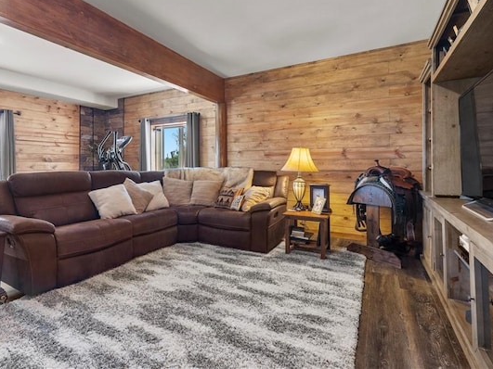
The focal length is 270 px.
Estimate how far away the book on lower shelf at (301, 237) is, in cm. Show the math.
Opposite edges: (290, 235), (312, 238)
Actual size ≈ 25.7 cm
Apparent size = √((312 - 290)² + (238 - 235)²) = 22 px
Depth = focal length · actual size / apparent size = 270 · 25.7 / 22 = 315.4 cm
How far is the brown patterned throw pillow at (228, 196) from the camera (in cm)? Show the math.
Opposite edges: (218, 193), (243, 193)
Actual size ≈ 32.8 cm
Apparent size = 243 - 218 = 25 px
Depth = focal length · actual size / apparent size = 270 · 32.8 / 25 = 354.2 cm
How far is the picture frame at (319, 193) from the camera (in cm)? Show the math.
Opposite edges: (323, 184), (323, 212)
Actual size ≈ 34.0 cm
Apparent size = 212 - 184 = 28 px
Depth = focal length · actual size / apparent size = 270 · 34.0 / 28 = 327.9 cm
